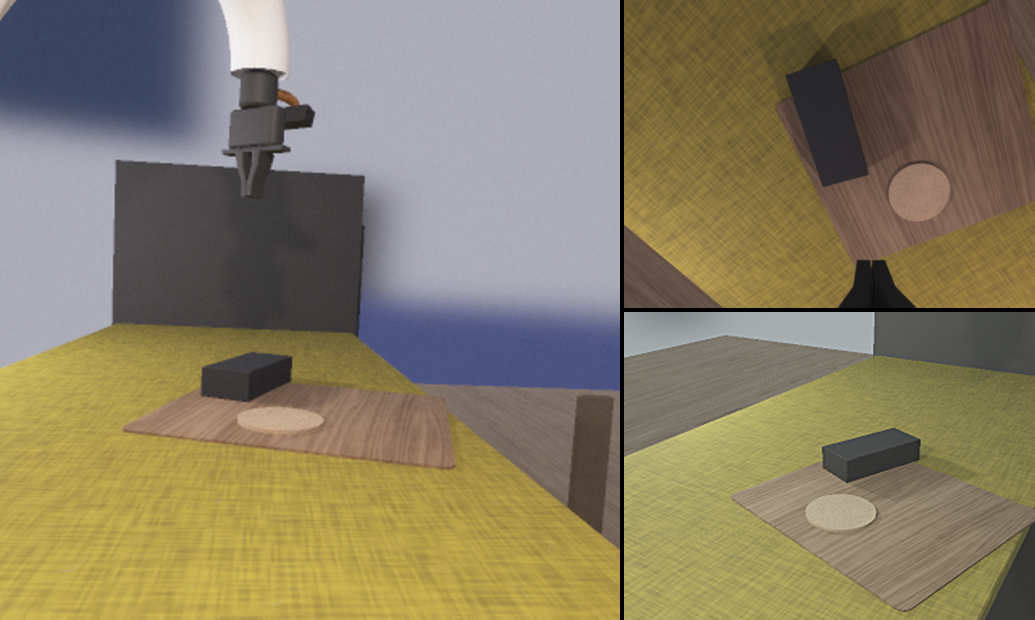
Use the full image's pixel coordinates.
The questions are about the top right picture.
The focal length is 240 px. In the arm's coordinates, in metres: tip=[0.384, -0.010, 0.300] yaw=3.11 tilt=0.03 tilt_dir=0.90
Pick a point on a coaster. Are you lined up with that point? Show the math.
Coaster: at (919, 192)
Where the gripper would land: (861, 173)
Gap right in the picture ≈ 0.091 m
Gap up in the picture ≈ -0.038 m
Picture right, in the arm's axes = (cos(yaw), sin(yaw)) = (cos(3.11), sin(3.11)) = (-1.000, 0.032)
Picture up, in the arm's axes = (-sin(yaw), cos(yaw)) = (-0.032, -1.000)
Move = gap right * picture right + gap up * picture up = 0.091 * (-1.000, 0.032) + (-0.038) * (-0.032, -1.000) = (-0.090, 0.041) m
New position = tip + move = (0.384, -0.010) + (-0.090, 0.041) = (0.294, 0.031) m
Length of the move = sqrt((-0.090)^2 + 0.041^2) = 0.099 m
Lined up (within 0.02 m)? 0.099 >= 0.02, so no
